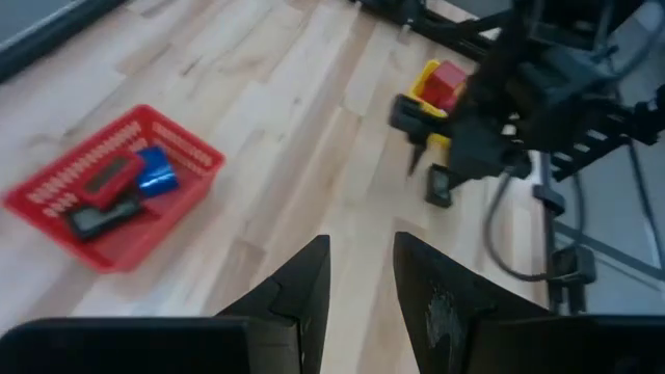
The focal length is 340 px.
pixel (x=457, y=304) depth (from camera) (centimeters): 6
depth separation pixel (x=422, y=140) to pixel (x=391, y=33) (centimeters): 27
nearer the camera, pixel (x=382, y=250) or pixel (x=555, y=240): pixel (x=382, y=250)
